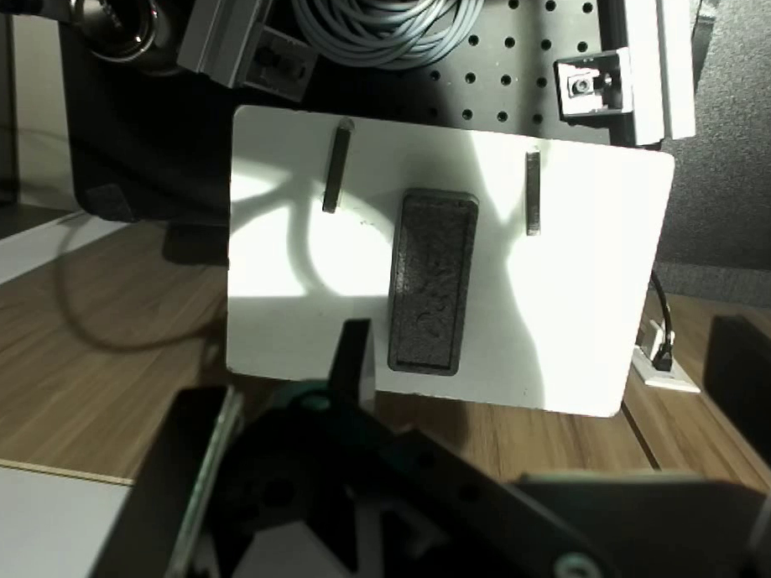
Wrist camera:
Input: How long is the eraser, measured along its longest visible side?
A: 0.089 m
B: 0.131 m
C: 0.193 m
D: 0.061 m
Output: B
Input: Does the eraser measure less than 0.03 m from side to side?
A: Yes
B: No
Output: B
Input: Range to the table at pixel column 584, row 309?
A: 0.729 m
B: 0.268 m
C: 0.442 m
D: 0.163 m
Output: C
